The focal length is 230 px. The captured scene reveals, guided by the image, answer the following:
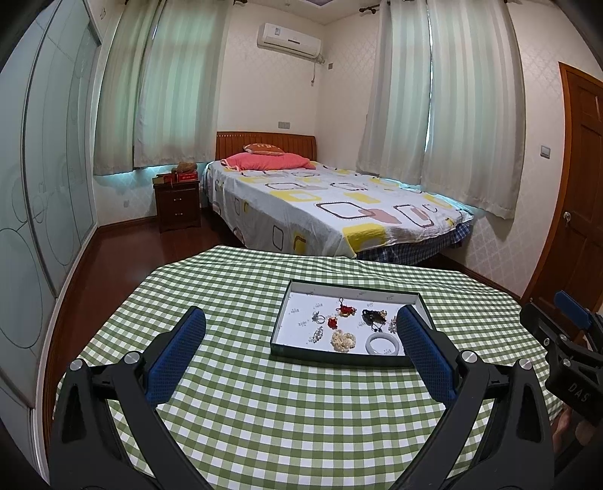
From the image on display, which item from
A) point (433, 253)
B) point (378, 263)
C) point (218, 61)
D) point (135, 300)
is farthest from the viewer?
point (218, 61)

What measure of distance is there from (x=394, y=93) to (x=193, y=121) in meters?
2.048

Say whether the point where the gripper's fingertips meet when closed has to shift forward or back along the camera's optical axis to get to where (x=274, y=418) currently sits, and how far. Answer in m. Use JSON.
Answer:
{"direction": "forward", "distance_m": 0.138}

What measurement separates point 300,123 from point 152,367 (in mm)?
3227

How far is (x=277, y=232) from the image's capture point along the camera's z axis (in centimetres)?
112.0

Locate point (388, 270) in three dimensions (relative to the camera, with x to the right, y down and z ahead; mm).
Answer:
(289, 92, 735)

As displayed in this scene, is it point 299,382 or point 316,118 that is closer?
point 299,382

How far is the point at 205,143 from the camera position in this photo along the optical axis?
2162mm

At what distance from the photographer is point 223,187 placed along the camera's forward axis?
5.807 ft

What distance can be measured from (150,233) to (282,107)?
216.4 cm

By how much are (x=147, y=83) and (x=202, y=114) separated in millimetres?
741

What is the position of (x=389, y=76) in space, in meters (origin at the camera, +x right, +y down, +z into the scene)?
(0.866, -1.656, 1.754)

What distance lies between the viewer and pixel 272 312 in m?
0.495

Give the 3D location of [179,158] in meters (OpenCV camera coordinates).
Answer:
(-1.285, -0.888, 2.092)

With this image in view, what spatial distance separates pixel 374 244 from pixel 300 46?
9.454ft

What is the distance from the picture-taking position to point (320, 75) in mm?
2620

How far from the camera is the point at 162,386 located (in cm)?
6.5

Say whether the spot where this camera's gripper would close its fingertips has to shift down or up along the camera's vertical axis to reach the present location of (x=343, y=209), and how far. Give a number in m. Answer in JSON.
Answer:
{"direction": "up", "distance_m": 0.188}

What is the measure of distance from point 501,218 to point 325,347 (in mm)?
1802

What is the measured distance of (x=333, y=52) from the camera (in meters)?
2.327

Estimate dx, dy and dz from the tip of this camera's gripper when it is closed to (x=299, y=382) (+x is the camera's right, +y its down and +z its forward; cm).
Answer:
(-0.5, 19.5, 20.5)

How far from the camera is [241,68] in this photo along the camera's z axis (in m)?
2.080

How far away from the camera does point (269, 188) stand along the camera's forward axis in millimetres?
1337

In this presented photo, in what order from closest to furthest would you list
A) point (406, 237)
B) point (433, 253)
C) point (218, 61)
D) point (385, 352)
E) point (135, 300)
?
point (385, 352) < point (135, 300) < point (406, 237) < point (433, 253) < point (218, 61)

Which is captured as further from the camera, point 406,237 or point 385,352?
point 406,237

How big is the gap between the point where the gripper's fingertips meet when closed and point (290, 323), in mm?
359
